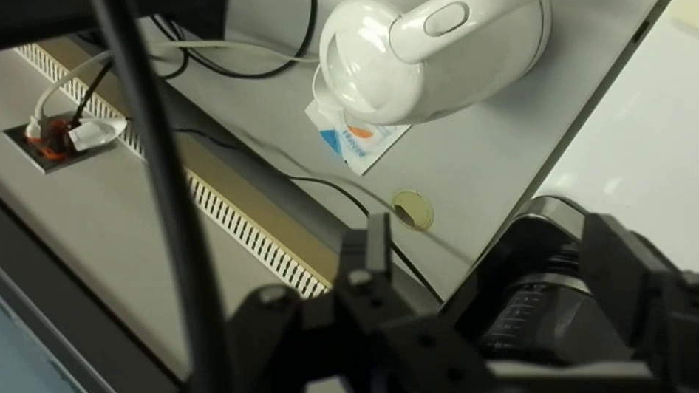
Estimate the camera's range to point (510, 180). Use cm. 66.9
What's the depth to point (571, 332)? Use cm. 39.0
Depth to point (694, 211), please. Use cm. 41.3
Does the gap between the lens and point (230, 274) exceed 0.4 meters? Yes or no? Yes
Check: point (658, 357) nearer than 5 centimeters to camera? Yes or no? No
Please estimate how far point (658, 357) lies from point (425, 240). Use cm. 68.3
